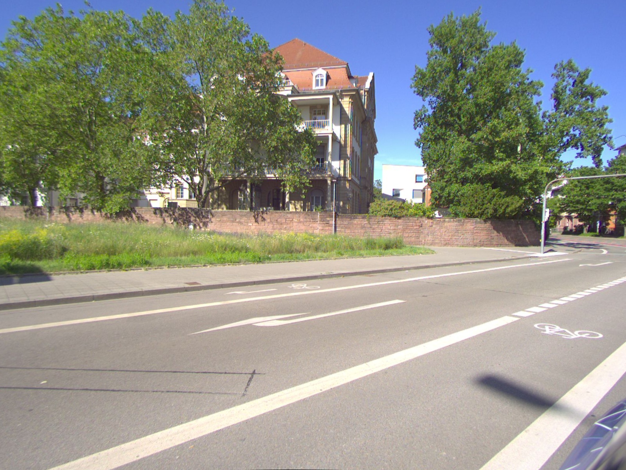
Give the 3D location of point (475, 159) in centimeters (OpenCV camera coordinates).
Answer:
(1400, -628, 3423)

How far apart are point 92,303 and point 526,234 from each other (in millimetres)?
36886

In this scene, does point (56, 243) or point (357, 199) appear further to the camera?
point (357, 199)

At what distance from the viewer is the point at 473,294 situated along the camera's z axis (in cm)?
951

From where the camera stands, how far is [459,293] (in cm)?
961

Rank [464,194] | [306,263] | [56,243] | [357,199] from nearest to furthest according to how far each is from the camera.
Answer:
[56,243] < [306,263] < [464,194] < [357,199]

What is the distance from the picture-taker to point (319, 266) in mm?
14045

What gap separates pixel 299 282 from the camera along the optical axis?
36.2 ft

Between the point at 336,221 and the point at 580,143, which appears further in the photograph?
the point at 580,143

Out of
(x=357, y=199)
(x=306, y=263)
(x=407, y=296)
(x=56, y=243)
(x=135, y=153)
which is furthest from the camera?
(x=357, y=199)

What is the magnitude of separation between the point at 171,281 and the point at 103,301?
207 centimetres

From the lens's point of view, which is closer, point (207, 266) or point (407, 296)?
point (407, 296)

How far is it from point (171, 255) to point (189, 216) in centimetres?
1978

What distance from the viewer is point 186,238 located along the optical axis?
53.6 feet

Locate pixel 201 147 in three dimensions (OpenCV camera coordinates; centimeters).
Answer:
(-814, -615, 2792)

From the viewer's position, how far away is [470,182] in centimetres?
3395

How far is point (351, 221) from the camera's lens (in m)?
30.2

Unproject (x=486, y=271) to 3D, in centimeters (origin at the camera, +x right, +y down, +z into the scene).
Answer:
(651, 132, 1497)

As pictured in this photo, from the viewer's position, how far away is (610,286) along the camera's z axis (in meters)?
11.3

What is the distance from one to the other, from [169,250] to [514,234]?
102ft

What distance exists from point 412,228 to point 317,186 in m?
15.2

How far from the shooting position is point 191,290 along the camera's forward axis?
30.4ft

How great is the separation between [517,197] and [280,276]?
27259mm
